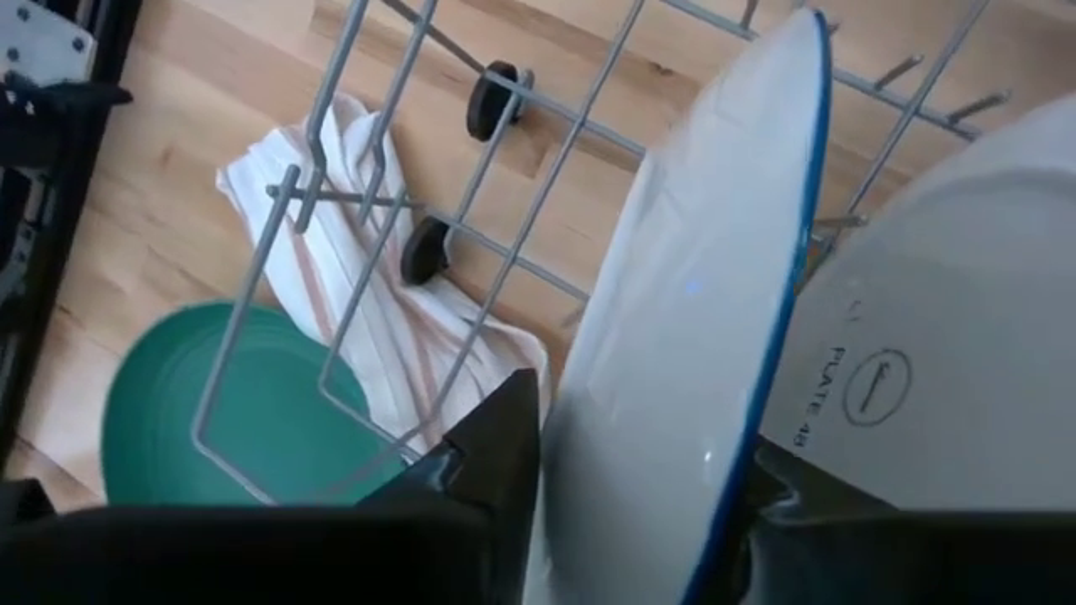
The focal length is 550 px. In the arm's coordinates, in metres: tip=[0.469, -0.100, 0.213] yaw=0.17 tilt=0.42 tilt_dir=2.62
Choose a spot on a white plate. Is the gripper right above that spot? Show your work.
White plate: at (651, 427)
Where the gripper would land: (678, 300)
Gap right in the picture ≈ 0.016 m (as if seen from straight overhead; perspective puts the point's pixel left of the landing spot)
Gap up in the picture ≈ 0.005 m (as if seen from straight overhead; perspective puts the point's pixel below the landing spot)
Picture right, in the arm's axes = (cos(yaw), sin(yaw)) = (cos(0.17), sin(0.17)) = (0.986, 0.169)
Picture up, in the arm's axes = (-sin(yaw), cos(yaw)) = (-0.169, 0.986)
Move = gap right · picture right + gap up · picture up = 0.016 · (0.986, 0.169) + 0.005 · (-0.169, 0.986) = (0.015, 0.008) m
Target = tip + move = (0.469, -0.100) + (0.015, 0.008) = (0.484, -0.092) m
Length of the move = √(0.015² + 0.008²) = 0.017 m
Lined up (within 0.02 m)? 0.017 < 0.02, so yes
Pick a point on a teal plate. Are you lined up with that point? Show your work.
Teal plate: at (290, 439)
Where the gripper would land: (678, 300)
Gap right in the picture ≈ -0.265 m
Gap up in the picture ≈ -0.106 m
Picture right, in the arm's axes = (cos(yaw), sin(yaw)) = (cos(0.17), sin(0.17)) = (0.986, 0.169)
Picture up, in the arm's axes = (-sin(yaw), cos(yaw)) = (-0.169, 0.986)
Move = gap right · picture right + gap up · picture up = -0.265 · (0.986, 0.169) + (-0.106) · (-0.169, 0.986) = (-0.243, -0.149) m
Target = tip + move = (0.469, -0.100) + (-0.243, -0.149) = (0.226, -0.249) m
Length of the move = √((-0.243)² + (-0.149)²) = 0.285 m
Lined up (within 0.02 m)? 0.285 ≥ 0.02, so no
